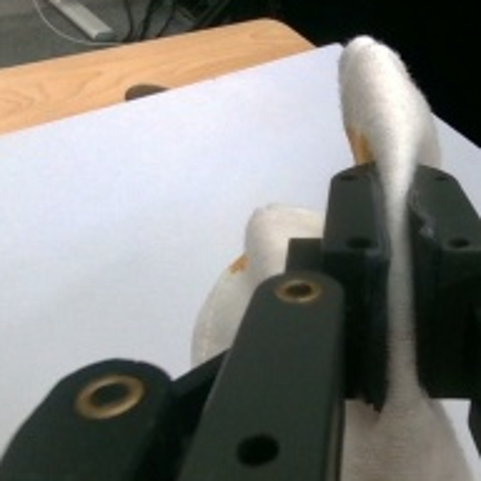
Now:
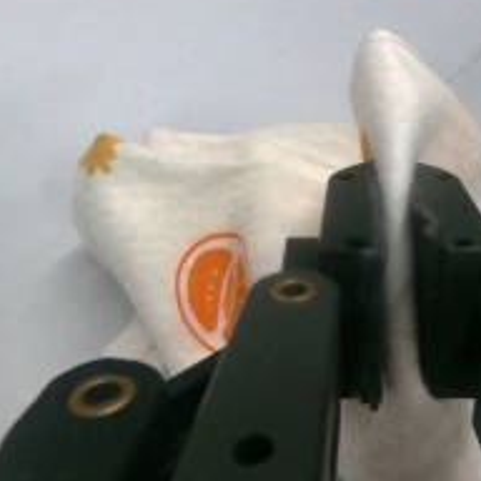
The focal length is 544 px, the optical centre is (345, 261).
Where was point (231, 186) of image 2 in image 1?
hidden
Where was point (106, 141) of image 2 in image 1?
hidden
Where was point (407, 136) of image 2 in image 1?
moved
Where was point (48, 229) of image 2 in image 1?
hidden
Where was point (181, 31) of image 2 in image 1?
hidden
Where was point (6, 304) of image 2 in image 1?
hidden
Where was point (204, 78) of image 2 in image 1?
hidden
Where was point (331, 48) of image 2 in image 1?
hidden
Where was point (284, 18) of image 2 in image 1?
hidden
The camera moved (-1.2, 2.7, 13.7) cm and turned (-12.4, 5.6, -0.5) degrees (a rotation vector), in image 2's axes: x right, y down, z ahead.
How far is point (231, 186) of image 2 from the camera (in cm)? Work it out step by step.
In image 1: hidden, so can't triangulate
Depth ≈ 16.1 cm
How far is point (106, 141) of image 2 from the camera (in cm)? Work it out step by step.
In image 1: hidden, so can't triangulate
Depth ≈ 14.2 cm
